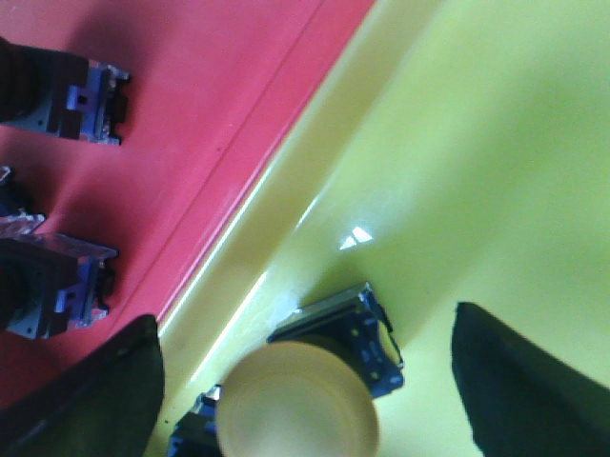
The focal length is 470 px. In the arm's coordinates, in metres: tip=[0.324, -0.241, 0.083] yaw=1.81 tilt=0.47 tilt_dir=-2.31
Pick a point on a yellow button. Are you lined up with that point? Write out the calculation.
Yellow button: at (300, 405)
Spot straight below the gripper: (311, 345)
Offset right in the image: about 0.004 m
Offset up in the image: about -0.006 m
Image right, in the arm's axes = (cos(yaw), sin(yaw)) = (cos(1.81), sin(1.81)) = (-0.237, 0.972)
Image up, in the arm's axes = (-sin(yaw), cos(yaw)) = (-0.972, -0.237)
Move = offset right * image right + offset up * image up = 0.004 * (-0.237, 0.972) + (-0.006) * (-0.972, -0.237) = (0.005, 0.005) m
New position = tip + move = (0.324, -0.241) + (0.005, 0.005) = (0.329, -0.236) m
Distance to move = sqrt(0.005^2 + 0.005^2) = 0.007 m
Lined up (within 0.02 m)? 0.007 < 0.02, so yes
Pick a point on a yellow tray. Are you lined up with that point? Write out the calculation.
Yellow tray: at (477, 162)
Spot straight below the gripper: (311, 345)
Offset right in the image: about 0.045 m
Offset up in the image: about 0.051 m
Image right, in the arm's axes = (cos(yaw), sin(yaw)) = (cos(1.81), sin(1.81)) = (-0.237, 0.972)
Image up, in the arm's axes = (-sin(yaw), cos(yaw)) = (-0.972, -0.237)
Move = offset right * image right + offset up * image up = 0.045 * (-0.237, 0.972) + 0.051 * (-0.972, -0.237) = (-0.060, 0.032) m
New position = tip + move = (0.324, -0.241) + (-0.060, 0.032) = (0.264, -0.209) m
Distance to move = sqrt((-0.060)^2 + 0.032^2) = 0.068 m
Lined up (within 0.02 m)? 0.068 >= 0.02, so no
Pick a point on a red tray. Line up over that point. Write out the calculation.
Red tray: at (201, 86)
Spot straight below the gripper: (311, 345)
Offset right in the image: about -0.054 m
Offset up in the image: about 0.086 m
Image right, in the arm's axes = (cos(yaw), sin(yaw)) = (cos(1.81), sin(1.81)) = (-0.237, 0.972)
Image up, in the arm's axes = (-sin(yaw), cos(yaw)) = (-0.972, -0.237)
Move = offset right * image right + offset up * image up = -0.054 * (-0.237, 0.972) + 0.086 * (-0.972, -0.237) = (-0.071, -0.073) m
New position = tip + move = (0.324, -0.241) + (-0.071, -0.073) = (0.253, -0.314) m
Distance to move = sqrt((-0.071)^2 + (-0.073)^2) = 0.102 m
Lined up before the move (within 0.02 m)? 0.102 >= 0.02, so no
